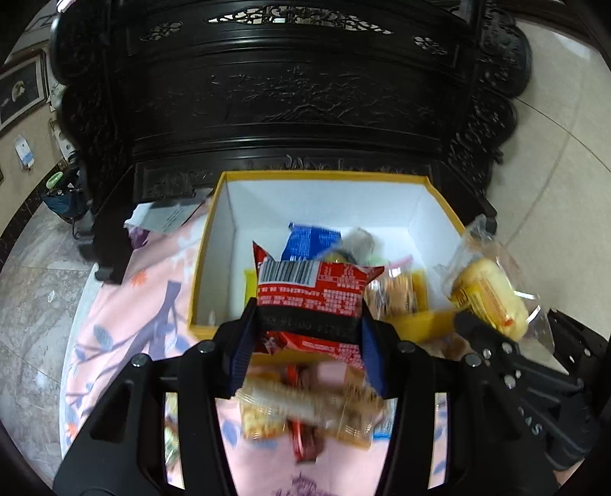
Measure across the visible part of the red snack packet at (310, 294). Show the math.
True span ≈ 4.2 cm
Endpoints: (300, 350), (317, 260)
Span in the image = √((317 − 300)² + (350 − 260)²) = 92 px
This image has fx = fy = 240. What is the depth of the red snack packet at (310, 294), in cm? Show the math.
Depth = focal length × true span / span in the image = 240 × 4.2 / 92 = 11.0 cm
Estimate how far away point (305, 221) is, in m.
0.381
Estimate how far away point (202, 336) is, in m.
0.155
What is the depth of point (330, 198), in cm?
35.1
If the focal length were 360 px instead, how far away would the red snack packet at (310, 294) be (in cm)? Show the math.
Depth = focal length × true span / span in the image = 360 × 4.2 / 92 = 16.4 cm
